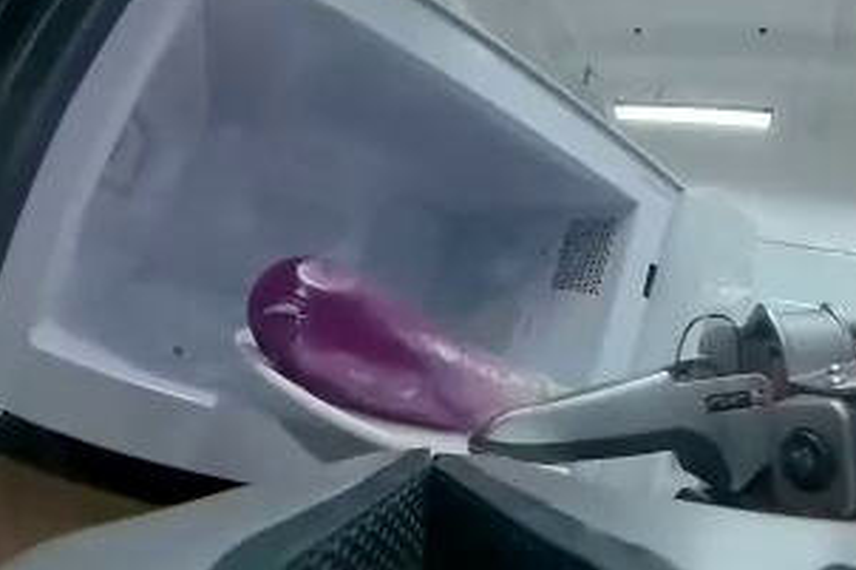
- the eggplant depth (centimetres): 15
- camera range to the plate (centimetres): 13
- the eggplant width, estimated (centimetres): 4
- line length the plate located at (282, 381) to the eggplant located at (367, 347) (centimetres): 3
